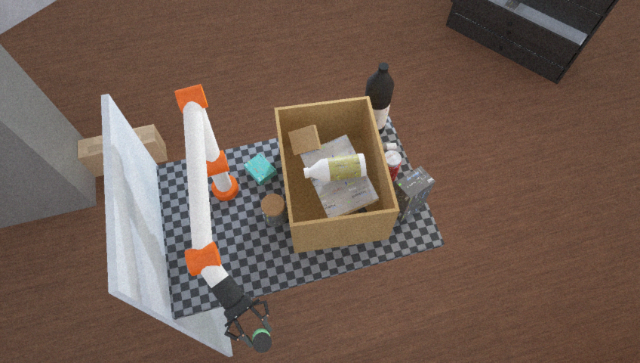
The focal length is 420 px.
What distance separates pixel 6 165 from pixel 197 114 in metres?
1.397

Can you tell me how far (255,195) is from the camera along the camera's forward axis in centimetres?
141.0

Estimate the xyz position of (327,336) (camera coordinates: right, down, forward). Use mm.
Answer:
(39, 772, 2095)

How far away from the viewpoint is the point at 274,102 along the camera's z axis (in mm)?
2786

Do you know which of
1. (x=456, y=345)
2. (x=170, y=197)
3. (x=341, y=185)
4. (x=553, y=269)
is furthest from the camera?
(x=553, y=269)

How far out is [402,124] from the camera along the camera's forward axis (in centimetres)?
270.0

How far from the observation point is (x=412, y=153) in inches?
102.18

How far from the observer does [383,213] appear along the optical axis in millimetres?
1141

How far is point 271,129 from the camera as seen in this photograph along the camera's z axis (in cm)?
268.3

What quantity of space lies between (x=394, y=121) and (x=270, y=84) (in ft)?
2.859

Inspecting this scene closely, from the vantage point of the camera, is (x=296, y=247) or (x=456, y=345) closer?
(x=296, y=247)

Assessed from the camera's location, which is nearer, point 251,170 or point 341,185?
point 341,185

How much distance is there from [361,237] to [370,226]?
80 mm

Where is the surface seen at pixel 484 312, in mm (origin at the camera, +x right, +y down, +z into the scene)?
(842, 668, 2148)

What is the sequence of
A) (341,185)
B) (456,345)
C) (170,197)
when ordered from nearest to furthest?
(341,185), (170,197), (456,345)

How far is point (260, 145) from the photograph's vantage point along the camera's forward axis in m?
1.503

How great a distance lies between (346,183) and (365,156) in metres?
0.242

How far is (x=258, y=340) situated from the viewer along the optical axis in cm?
96.4

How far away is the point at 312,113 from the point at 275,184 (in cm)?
27.1

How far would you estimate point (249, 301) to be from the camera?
1013 millimetres

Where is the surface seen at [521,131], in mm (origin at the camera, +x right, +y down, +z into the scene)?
(1282, -319, 2672)

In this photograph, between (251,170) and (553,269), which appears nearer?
(251,170)

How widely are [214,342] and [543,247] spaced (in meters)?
1.785
